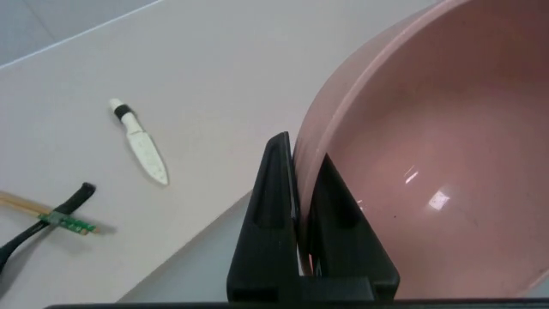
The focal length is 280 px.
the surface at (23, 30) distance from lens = 0.548 meters
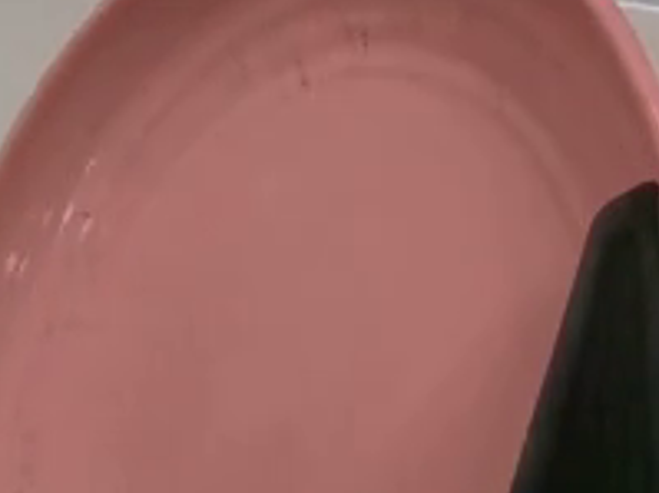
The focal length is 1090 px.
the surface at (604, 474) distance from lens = 0.084 meters
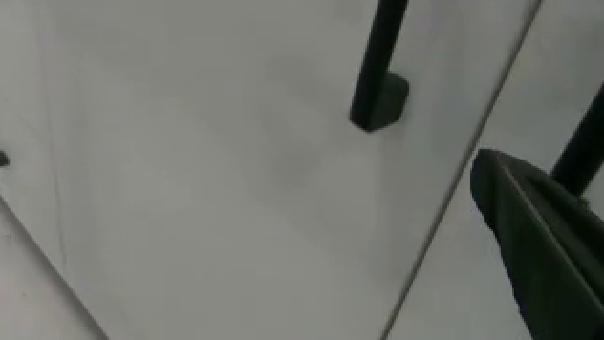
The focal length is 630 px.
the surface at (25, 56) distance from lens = 0.574 meters
